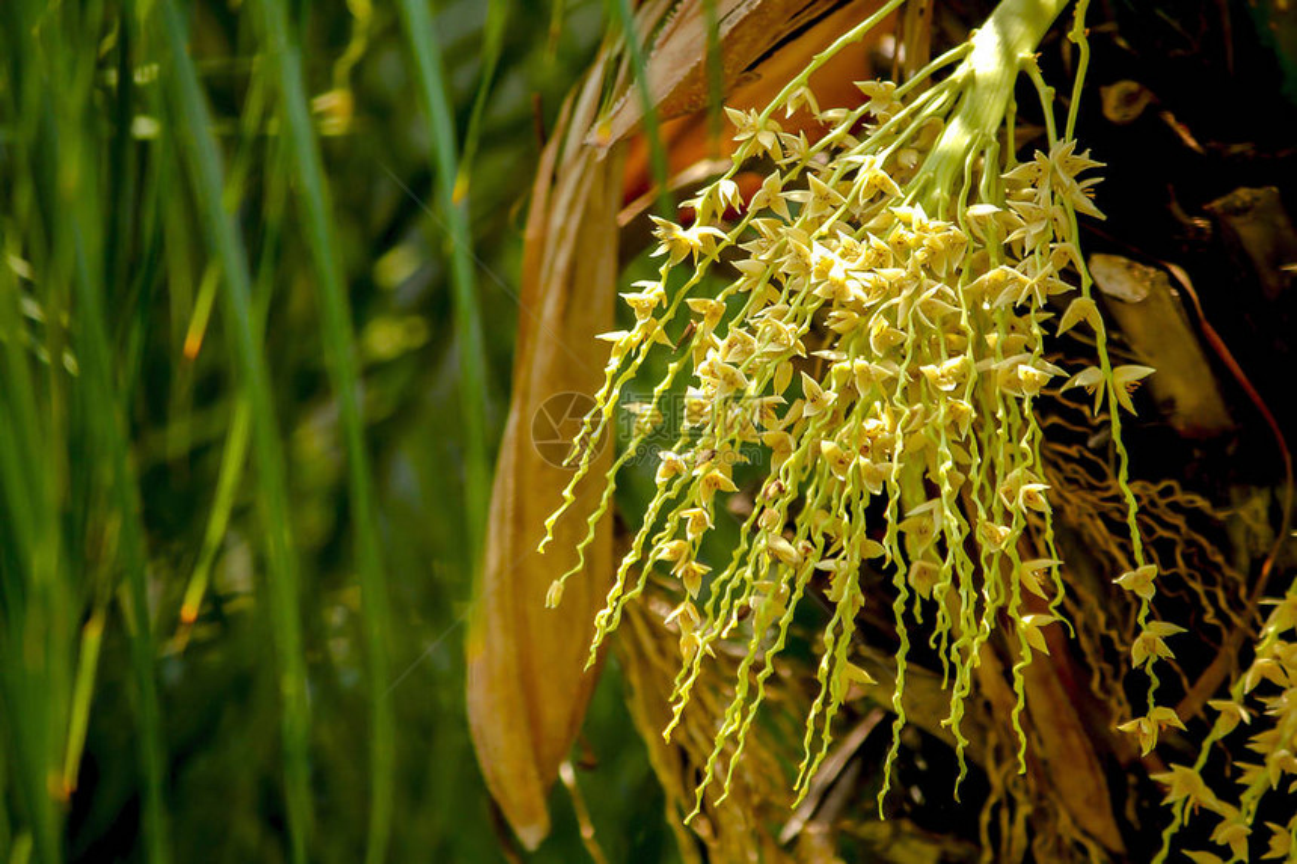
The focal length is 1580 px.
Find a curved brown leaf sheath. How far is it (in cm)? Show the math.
Position in the image: (528, 490)
Edge pixels: (522, 840), (594, 74)
Apparent size = √((594 − 522)² + (840 − 74)²) = 769 px
Physical size ≈ 32.0 cm
Distance = focal length × physical size ÷ apparent size = 1580 × 32.0 ÷ 769 = 65.7 cm
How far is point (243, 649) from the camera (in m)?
0.758
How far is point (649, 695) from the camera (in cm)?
70.5
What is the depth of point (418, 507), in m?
0.775
